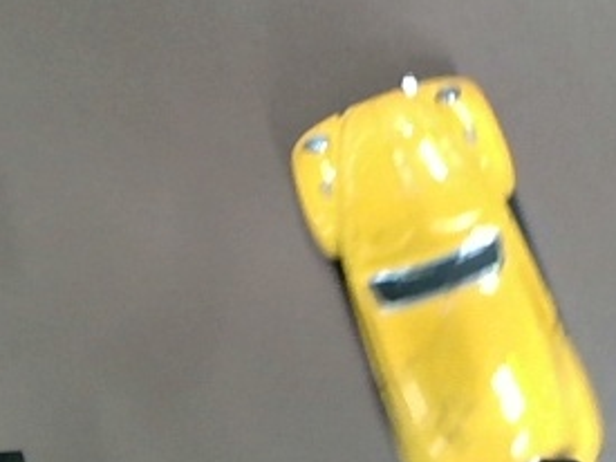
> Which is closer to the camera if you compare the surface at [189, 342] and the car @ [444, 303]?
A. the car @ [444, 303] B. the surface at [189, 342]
A
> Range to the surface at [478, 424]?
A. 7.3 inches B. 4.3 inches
A
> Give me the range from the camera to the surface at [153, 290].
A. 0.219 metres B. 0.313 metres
A
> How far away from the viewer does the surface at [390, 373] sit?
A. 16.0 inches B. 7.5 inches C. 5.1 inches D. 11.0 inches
B
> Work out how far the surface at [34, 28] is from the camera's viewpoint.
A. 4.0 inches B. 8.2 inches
B
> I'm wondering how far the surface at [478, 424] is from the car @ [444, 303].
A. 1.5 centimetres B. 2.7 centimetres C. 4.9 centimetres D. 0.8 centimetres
B
